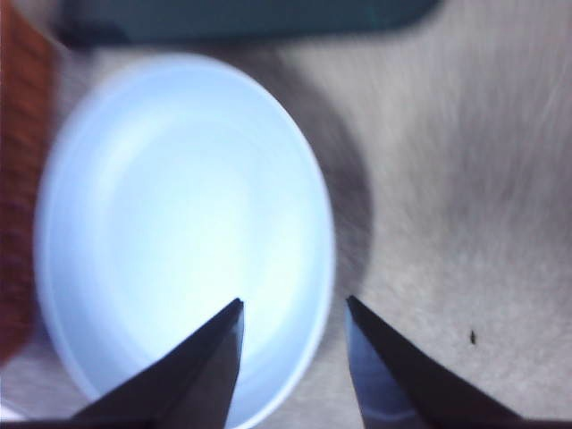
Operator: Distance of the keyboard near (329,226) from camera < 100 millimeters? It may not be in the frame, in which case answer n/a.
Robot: n/a
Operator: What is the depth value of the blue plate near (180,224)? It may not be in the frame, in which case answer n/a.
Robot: 237 millimeters.
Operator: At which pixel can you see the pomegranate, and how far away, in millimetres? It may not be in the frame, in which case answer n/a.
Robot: n/a
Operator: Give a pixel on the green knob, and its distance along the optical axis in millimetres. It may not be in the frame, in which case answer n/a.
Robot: n/a
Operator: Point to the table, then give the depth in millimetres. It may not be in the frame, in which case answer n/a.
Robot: (465,232), 170 millimeters
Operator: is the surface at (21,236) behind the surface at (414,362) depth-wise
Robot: Yes.
